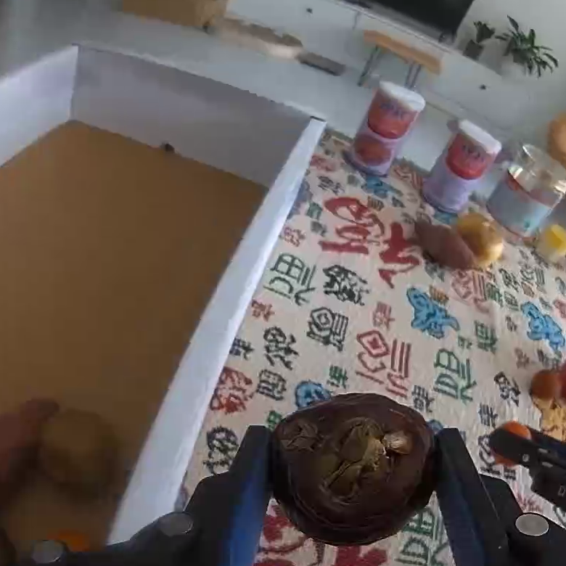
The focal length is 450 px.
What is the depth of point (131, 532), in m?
0.137
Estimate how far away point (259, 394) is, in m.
0.308
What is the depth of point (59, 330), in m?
0.267
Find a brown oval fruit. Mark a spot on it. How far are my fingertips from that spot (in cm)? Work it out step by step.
Where the fingertips would meet: at (349, 440), depth ≈ 13.1 cm
Brown oval fruit: at (354, 470), depth ≈ 10.4 cm
Ahead = object depth - fingertip depth = 10.4 - 13.1 = -2.7 cm
Right of the fingertips ≈ 0.1 cm
Down from the fingertips ≈ 0.0 cm
Straight-line distance = √(ahead² + right² + down²) = √((-2.7)² + 0.1² + 0.0²) = 2.7 cm
